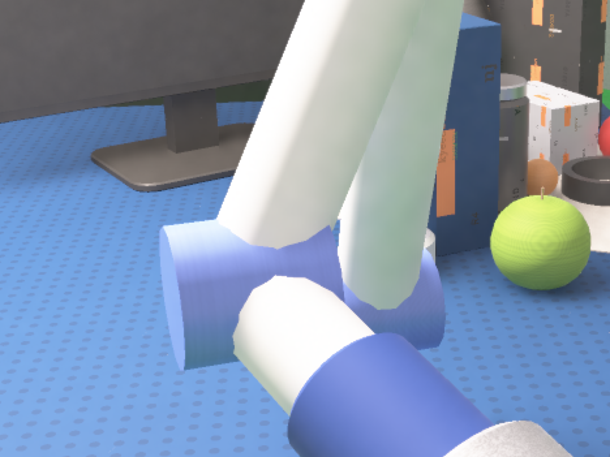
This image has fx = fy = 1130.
Depth estimate for the surface at 327,3, please.
Options: 11.5 in | 18.4 in
=> 18.4 in
Depth estimate for the surface at 515,195, please.
Options: 18.9 in | 28.6 in | 12.5 in | 43.1 in
=> 43.1 in
Depth estimate for the ball @ 541,177, please.
Options: 30.0 in | 65.0 in | 44.2 in
=> 44.2 in
